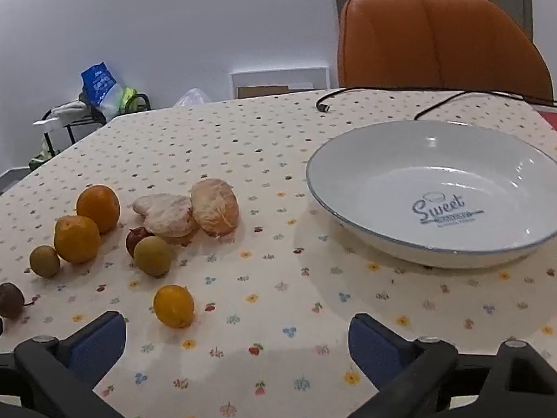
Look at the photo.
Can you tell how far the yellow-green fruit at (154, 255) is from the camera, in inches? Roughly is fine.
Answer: 11 in
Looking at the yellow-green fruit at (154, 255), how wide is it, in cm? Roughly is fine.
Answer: 3 cm
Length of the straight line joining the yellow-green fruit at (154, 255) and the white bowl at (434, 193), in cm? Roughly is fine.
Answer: 23 cm
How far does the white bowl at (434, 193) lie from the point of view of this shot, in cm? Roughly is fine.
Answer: 31 cm
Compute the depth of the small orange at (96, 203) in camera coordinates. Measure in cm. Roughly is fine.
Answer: 34 cm
